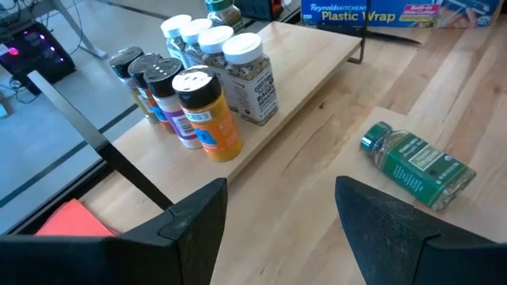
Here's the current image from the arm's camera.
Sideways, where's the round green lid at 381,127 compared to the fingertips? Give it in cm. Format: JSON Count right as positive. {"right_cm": 14.2}
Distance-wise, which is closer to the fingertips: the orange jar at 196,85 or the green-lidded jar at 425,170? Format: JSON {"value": "orange jar"}
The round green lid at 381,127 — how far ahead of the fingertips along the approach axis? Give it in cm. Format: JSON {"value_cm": 20.2}
